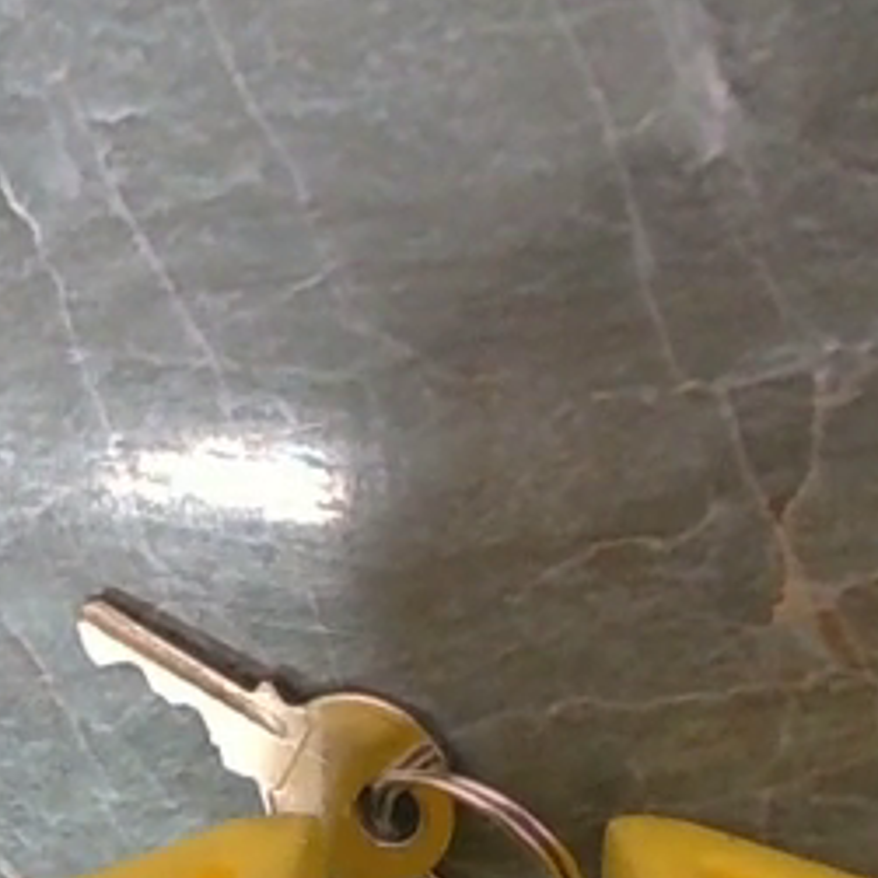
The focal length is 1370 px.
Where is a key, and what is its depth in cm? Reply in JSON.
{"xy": [320, 753], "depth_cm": 9.5}
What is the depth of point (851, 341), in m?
0.07
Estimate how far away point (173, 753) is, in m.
0.10
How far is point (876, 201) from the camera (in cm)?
7.1
